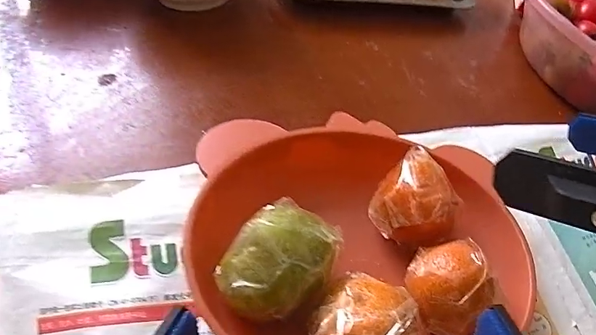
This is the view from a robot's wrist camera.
With the gripper fingers opening to 20 mm, is the wrapped green fruit near <276, 263> narrow enough to fit between them? No
On the screen, which way vertically is the wrapped green fruit near <276, 263> from the orange plastic bowl near <358, 167>? Up or down? Down
Against the wrapped green fruit near <276, 263>, is the orange plastic bowl near <358, 167> farther from or nearer to the camera? Reply farther or closer. Farther
